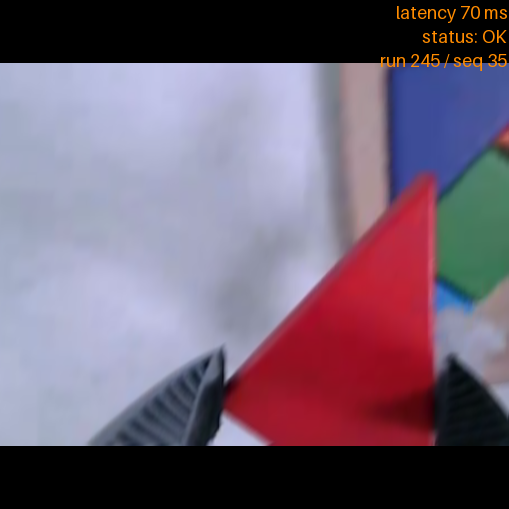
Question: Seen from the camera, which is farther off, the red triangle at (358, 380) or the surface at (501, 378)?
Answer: The surface at (501, 378)

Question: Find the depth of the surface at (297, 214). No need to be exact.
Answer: 152 mm

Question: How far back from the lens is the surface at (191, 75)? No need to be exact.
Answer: 134 mm

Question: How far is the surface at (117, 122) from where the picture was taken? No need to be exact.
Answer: 141 mm

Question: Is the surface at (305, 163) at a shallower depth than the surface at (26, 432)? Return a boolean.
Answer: True

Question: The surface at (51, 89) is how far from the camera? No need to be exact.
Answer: 137 mm

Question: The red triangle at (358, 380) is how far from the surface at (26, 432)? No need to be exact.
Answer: 151 mm

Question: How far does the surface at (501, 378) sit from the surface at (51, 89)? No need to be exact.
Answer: 166 mm

